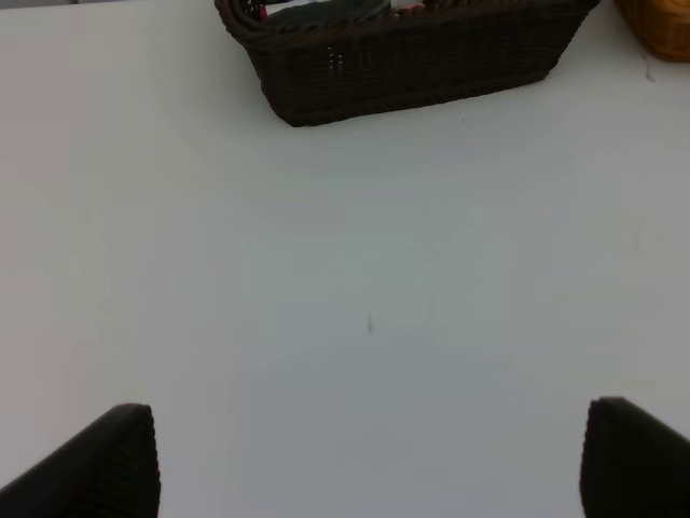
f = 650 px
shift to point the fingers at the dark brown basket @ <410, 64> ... Right: 4.2 cm, then up: 2.1 cm
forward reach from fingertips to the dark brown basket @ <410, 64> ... 39.5 cm
